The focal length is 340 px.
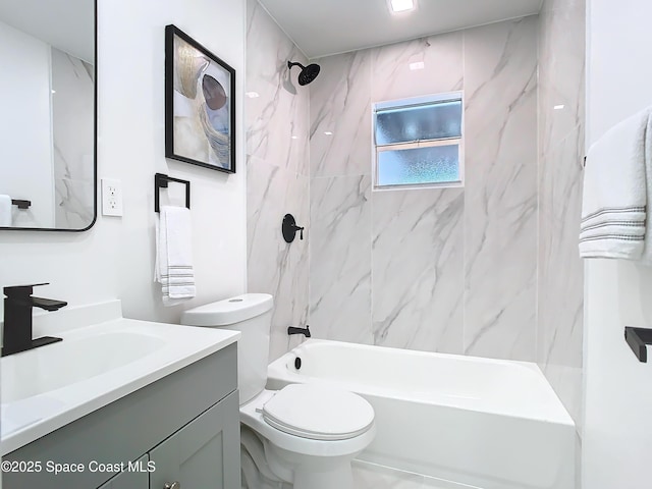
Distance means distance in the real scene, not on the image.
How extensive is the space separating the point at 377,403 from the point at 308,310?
1.06 m

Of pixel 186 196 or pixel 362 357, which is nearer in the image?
pixel 186 196

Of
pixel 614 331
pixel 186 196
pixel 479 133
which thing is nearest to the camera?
pixel 614 331

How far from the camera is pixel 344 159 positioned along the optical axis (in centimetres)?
254

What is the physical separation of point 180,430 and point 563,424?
59.8 inches

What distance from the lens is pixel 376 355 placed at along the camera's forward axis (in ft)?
7.81

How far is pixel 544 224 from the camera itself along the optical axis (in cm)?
196

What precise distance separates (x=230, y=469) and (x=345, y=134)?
2.16 metres

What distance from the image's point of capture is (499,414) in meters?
1.51

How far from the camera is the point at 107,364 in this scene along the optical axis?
3.22 feet

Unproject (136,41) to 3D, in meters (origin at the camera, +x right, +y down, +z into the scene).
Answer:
(-0.70, -0.75, 1.25)

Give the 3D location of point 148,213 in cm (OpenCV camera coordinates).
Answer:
(-68, -12, 131)

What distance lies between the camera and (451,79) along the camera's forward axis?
227 cm

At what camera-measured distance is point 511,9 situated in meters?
2.03

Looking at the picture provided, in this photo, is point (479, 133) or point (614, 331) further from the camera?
point (479, 133)

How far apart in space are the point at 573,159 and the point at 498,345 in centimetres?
127

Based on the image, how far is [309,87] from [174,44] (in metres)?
1.38

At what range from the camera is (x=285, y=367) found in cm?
210

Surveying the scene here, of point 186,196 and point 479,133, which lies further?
point 479,133

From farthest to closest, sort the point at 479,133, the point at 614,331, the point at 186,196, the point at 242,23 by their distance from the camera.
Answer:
the point at 479,133 → the point at 242,23 → the point at 186,196 → the point at 614,331

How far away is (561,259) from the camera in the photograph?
1.62 meters

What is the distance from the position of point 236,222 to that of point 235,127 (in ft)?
1.64

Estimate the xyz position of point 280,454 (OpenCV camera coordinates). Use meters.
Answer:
(-0.18, 0.85, 1.37)
